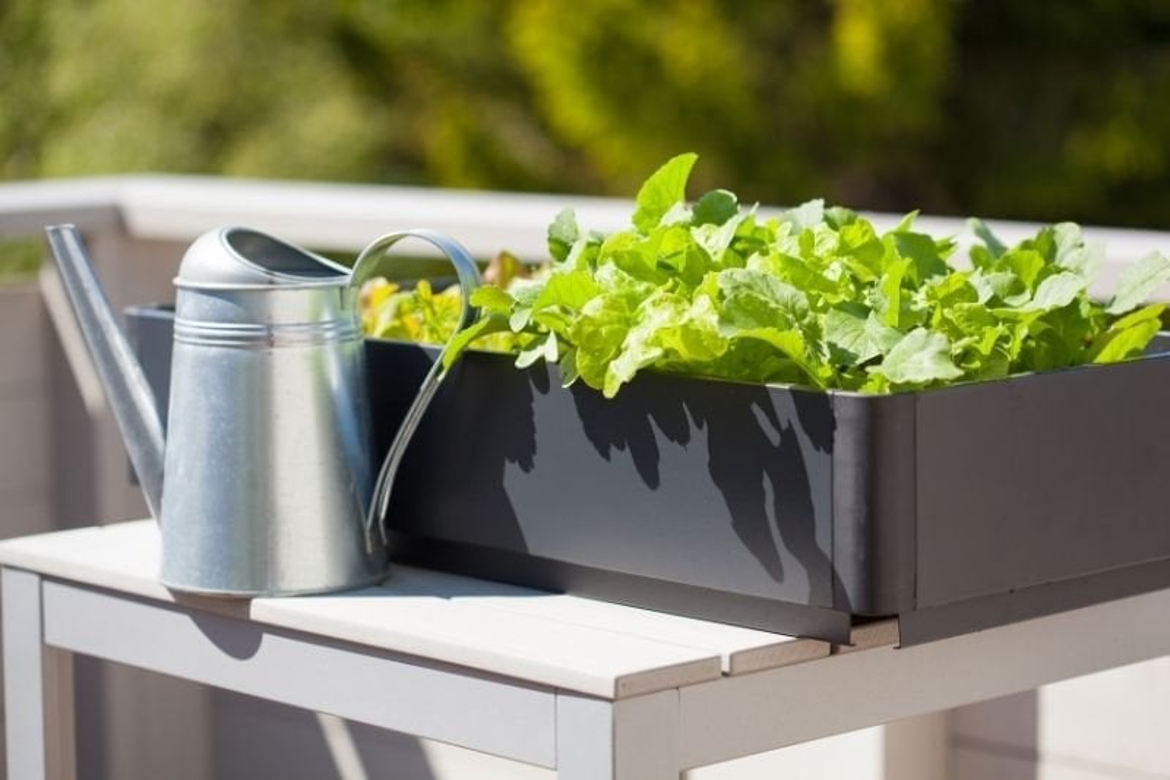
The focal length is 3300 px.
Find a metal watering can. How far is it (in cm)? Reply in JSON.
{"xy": [258, 413], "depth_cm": 242.1}
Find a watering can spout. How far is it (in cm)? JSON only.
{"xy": [113, 363], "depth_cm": 257.5}
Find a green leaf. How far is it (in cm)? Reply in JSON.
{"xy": [919, 360], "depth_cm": 224.2}
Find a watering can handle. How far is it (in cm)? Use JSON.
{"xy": [435, 370], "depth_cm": 240.3}
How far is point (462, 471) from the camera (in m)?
2.46
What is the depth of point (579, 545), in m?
2.39
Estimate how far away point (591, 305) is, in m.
2.33
